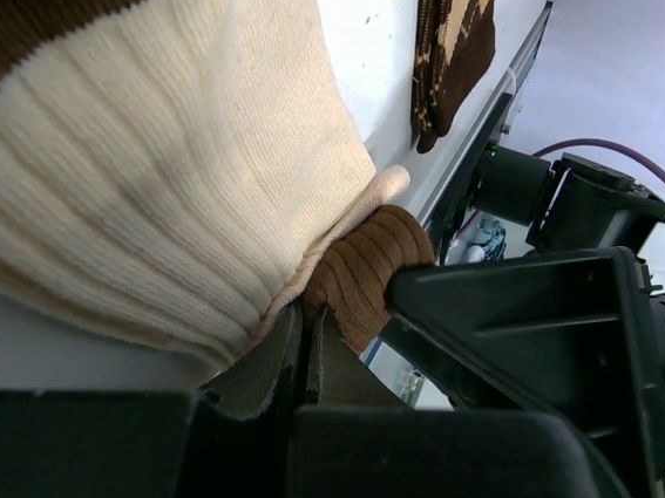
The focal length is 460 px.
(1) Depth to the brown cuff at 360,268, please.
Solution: 15.0 centimetres.
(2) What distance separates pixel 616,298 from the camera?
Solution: 15.7 centimetres.
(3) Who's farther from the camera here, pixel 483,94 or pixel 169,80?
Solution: Pixel 483,94.
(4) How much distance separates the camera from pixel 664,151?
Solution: 62.1 centimetres.
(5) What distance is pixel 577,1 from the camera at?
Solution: 55.4 centimetres.
